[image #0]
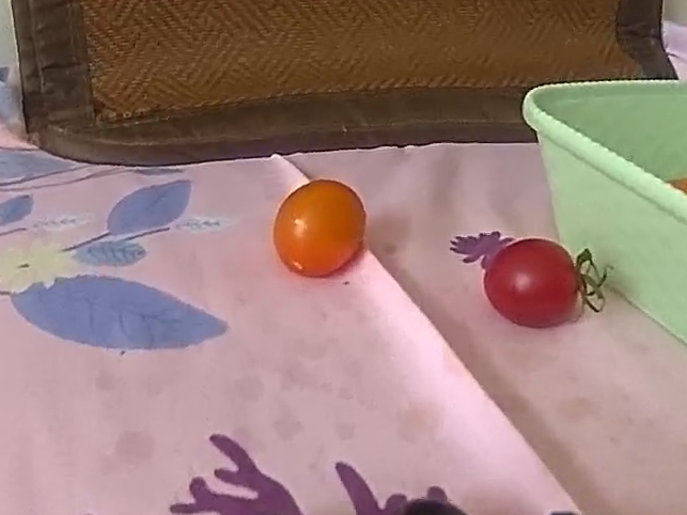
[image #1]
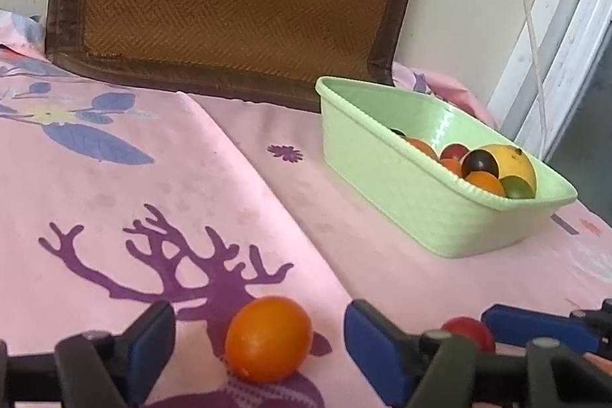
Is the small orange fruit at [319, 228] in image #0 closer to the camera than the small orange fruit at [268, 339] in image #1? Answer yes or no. no
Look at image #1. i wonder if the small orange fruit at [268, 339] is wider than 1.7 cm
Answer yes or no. yes
